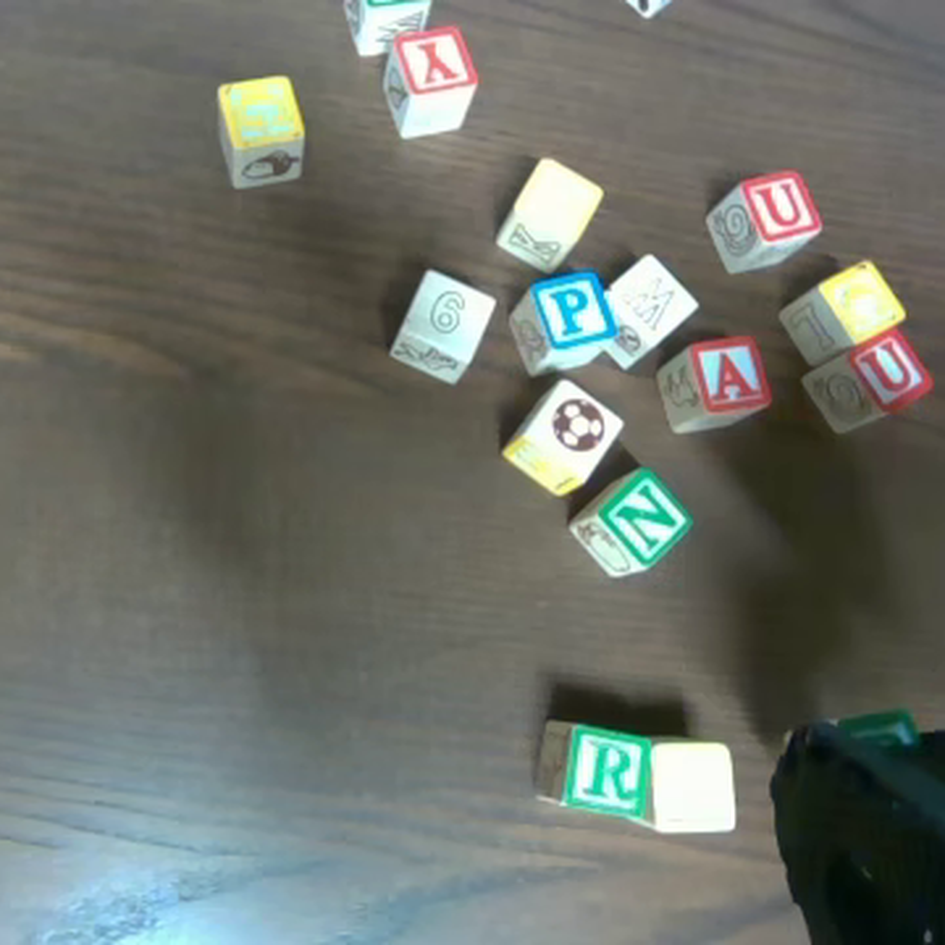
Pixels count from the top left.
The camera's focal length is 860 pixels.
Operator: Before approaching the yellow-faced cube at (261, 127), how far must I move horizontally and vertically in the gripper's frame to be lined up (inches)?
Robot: Move the gripper 1.4 in to the left and 1.8 in up.
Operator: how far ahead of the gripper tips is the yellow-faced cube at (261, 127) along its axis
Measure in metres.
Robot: 0.295 m along the approach axis.
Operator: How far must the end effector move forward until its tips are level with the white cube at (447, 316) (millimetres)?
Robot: Still 253 mm.
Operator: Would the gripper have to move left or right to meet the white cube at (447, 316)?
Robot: Right for the white cube at (447, 316).
